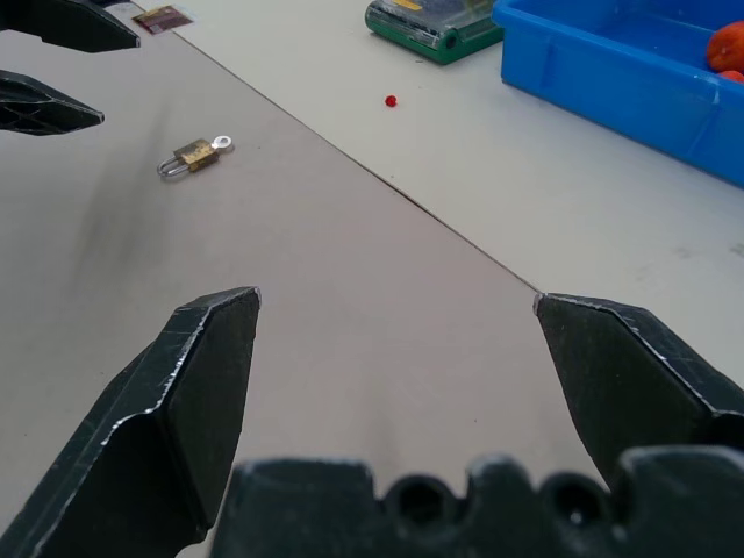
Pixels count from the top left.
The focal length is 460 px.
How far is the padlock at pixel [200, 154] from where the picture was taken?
33.3 cm
